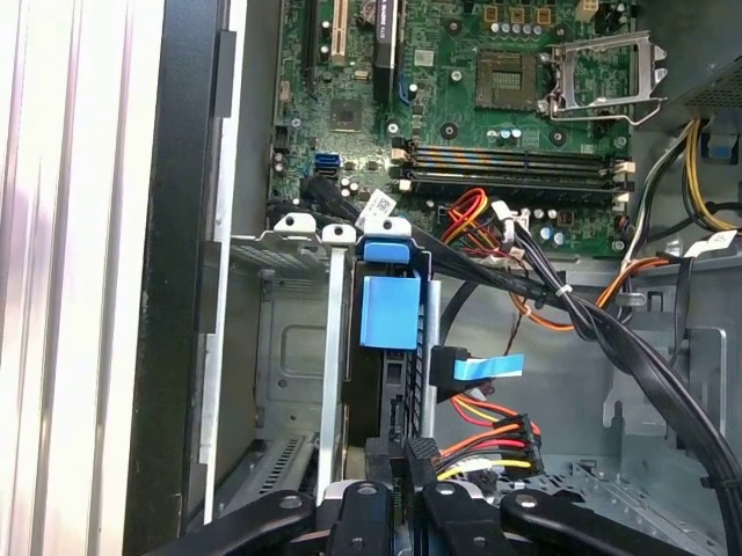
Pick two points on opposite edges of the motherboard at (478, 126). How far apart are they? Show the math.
Physical span ≈ 24.3 cm
Opposite edges: (276, 124), (630, 128)
Span in the image = √((630 - 276)² + (128 - 124)²) = 354 px
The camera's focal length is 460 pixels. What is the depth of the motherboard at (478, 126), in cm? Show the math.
Distance from the camera = focal length × physical span / span in the image = 460 × 24.3 / 354 = 31.6 cm
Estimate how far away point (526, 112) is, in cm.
31.6
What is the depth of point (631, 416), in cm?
26.3
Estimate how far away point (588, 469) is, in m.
0.313
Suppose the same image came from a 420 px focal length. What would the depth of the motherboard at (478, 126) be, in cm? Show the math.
Distance from the camera = focal length × physical span / span in the image = 420 × 24.3 / 354 = 28.8 cm
